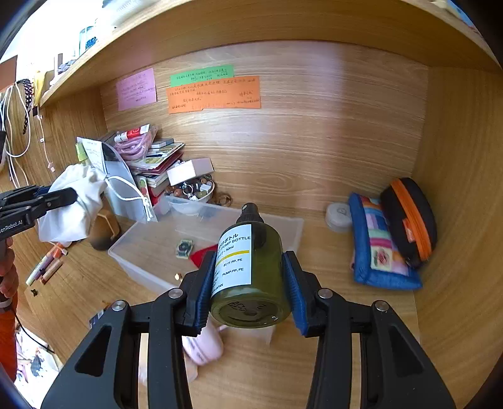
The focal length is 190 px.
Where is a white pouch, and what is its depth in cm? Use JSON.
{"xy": [81, 215], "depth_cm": 14.8}
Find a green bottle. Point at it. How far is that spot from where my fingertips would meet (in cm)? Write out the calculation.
Where the fingertips would meet: at (250, 263), depth ≈ 12.9 cm
Green bottle: at (248, 297), depth ≈ 7.8 cm
Forward = object depth − fingertip depth = 7.8 − 12.9 = -5.1 cm
Right of the fingertips ≈ -0.1 cm
Down from the fingertips ≈ 0.2 cm
Total distance = √(forward² + right² + down²) = √((-5.1)² + (-0.1)² + 0.2²) = 5.1 cm
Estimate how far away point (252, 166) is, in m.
0.397
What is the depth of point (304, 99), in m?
0.288
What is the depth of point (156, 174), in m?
0.350
